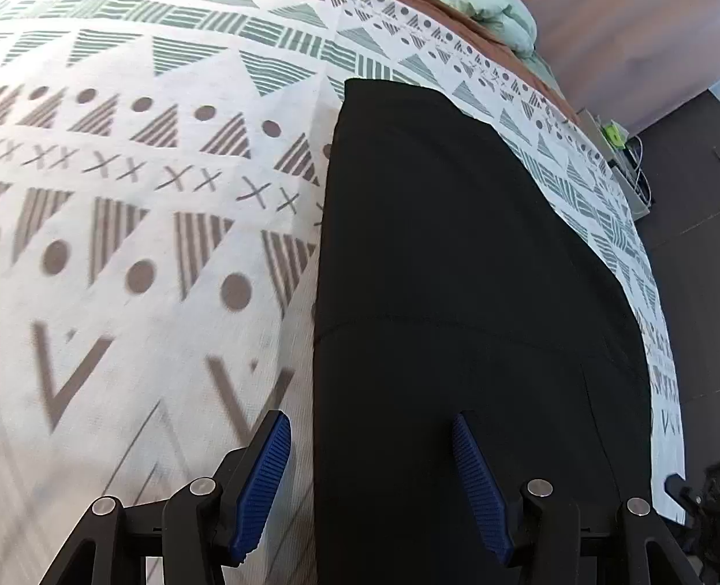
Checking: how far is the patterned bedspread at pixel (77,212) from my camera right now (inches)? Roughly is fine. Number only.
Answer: 5
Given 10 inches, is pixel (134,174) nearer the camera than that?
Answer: yes
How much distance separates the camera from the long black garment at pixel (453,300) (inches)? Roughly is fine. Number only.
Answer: 6
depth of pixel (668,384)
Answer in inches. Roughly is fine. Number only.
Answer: 17
